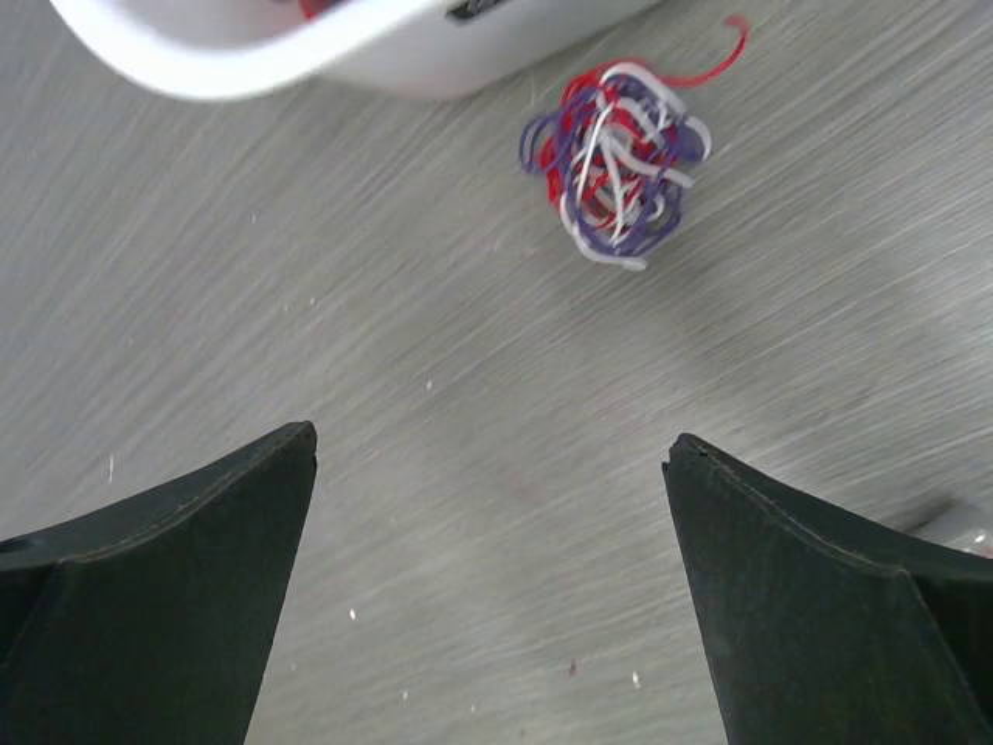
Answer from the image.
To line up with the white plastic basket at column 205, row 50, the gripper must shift left.
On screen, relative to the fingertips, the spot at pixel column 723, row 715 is lower.
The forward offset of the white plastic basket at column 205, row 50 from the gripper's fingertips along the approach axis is 10.4 cm.
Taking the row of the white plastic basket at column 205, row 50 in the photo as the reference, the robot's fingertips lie below it.
